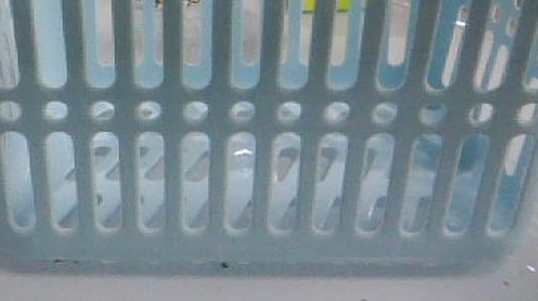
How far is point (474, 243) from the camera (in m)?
0.326
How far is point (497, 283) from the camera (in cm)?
33.4
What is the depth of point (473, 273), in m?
0.340
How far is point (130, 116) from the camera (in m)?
0.299
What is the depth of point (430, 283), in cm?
33.4
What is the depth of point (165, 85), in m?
0.292
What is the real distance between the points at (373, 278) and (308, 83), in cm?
11.2
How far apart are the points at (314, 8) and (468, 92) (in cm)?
7.5
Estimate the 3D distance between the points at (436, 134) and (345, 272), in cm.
8.6
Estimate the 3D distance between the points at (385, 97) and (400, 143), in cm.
2.4
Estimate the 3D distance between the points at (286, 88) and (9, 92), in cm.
11.1
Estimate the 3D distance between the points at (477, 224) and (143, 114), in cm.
15.6
